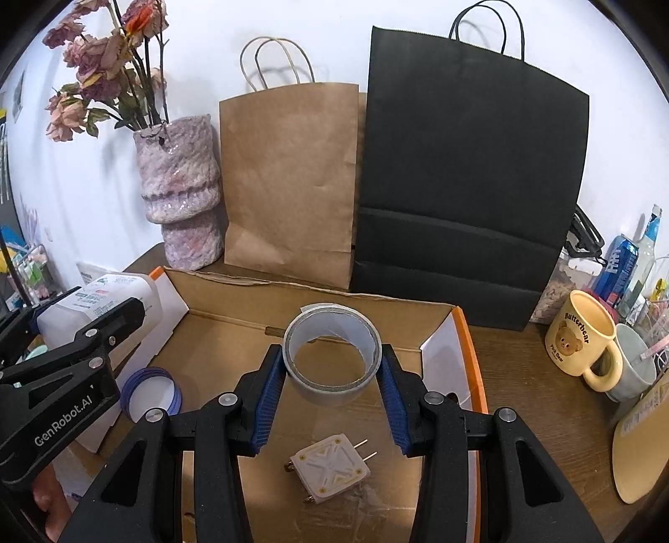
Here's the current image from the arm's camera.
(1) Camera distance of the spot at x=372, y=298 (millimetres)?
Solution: 227
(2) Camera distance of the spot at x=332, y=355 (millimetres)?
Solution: 252
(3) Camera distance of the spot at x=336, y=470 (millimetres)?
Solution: 133
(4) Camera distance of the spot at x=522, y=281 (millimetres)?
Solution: 244
